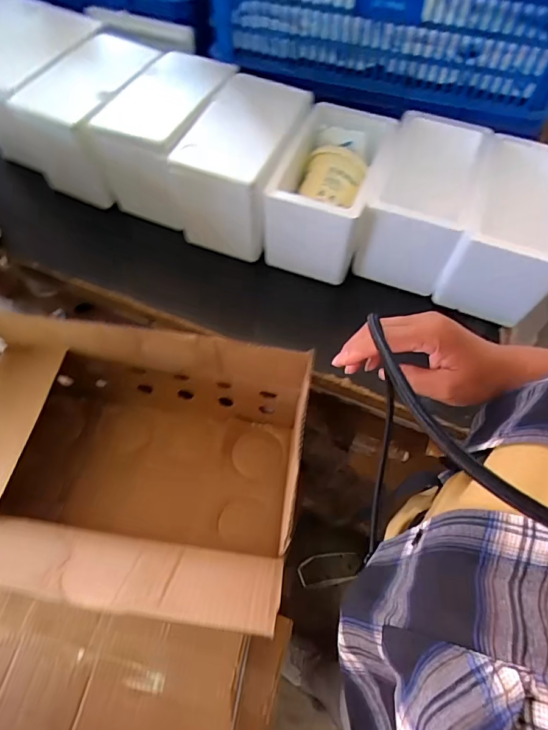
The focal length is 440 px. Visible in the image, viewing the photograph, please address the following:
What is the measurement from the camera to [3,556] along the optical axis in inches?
19.11

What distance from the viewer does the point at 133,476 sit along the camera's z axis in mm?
770

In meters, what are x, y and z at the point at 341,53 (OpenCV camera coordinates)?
(0.109, -0.505, 0.705)

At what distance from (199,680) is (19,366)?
1.720ft

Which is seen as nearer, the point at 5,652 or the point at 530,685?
the point at 530,685

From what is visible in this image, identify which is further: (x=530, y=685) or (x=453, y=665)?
(x=453, y=665)

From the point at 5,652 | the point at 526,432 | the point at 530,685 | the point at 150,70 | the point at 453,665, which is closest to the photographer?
the point at 530,685

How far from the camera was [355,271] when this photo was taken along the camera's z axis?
733mm

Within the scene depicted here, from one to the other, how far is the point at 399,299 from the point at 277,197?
0.269 meters

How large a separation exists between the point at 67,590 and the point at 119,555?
0.070m

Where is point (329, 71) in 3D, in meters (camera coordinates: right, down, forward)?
(0.094, -0.500, 0.741)

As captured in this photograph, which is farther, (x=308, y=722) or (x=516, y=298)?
(x=308, y=722)

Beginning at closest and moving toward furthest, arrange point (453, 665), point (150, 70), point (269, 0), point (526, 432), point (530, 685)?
point (530, 685) → point (453, 665) → point (526, 432) → point (269, 0) → point (150, 70)

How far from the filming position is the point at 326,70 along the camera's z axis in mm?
740

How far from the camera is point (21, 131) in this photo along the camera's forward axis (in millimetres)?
790

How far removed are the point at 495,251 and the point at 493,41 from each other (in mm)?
327

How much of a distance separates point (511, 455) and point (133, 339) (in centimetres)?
47.6

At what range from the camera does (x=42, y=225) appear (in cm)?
84.0

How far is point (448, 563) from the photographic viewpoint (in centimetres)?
22.9

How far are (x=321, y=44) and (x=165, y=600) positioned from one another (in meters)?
0.816

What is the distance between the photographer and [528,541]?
211 mm

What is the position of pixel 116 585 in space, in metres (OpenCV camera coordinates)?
(-0.167, 0.234, 0.462)
